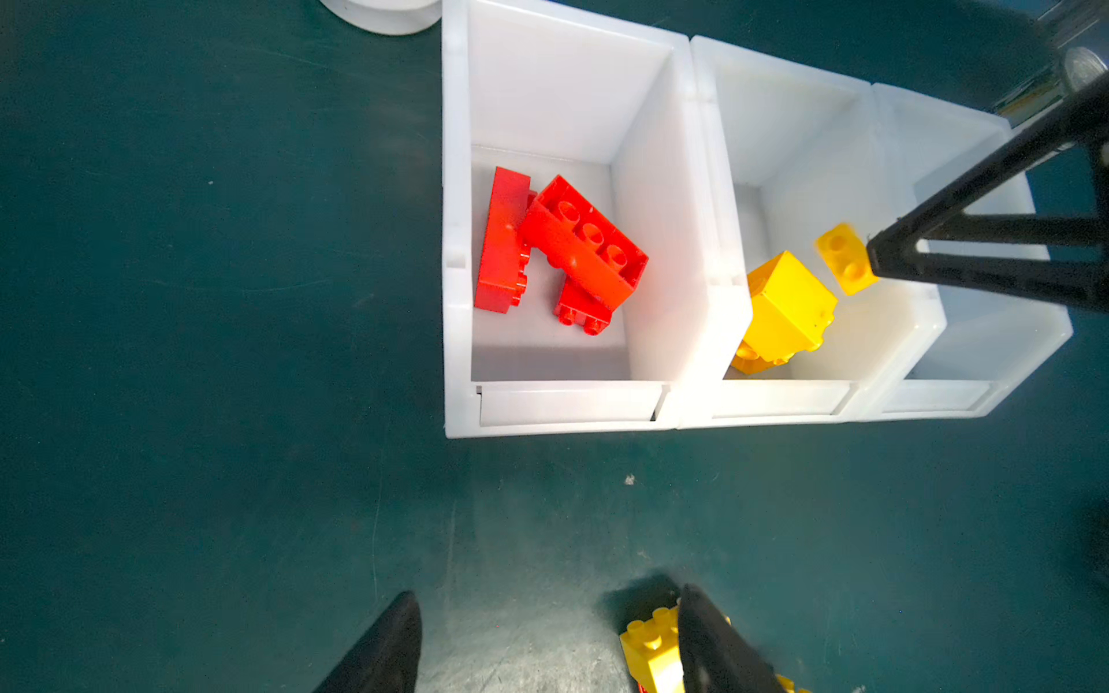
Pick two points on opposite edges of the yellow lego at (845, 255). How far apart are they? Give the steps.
Physical size ≈ 3.0 cm
Opposite edges: (830, 231), (866, 288)
Apparent size = √((866 - 830)² + (288 - 231)²) = 67 px
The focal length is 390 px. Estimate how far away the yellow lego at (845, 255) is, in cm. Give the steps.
Distance = focal length × physical size / apparent size = 390 × 3.0 / 67 = 17.5 cm
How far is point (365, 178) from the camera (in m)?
0.219
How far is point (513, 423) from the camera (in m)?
0.180
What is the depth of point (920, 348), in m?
0.202
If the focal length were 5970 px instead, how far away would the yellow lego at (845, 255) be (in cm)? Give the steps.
Distance = focal length × physical size / apparent size = 5970 × 3.0 / 67 = 267.3 cm
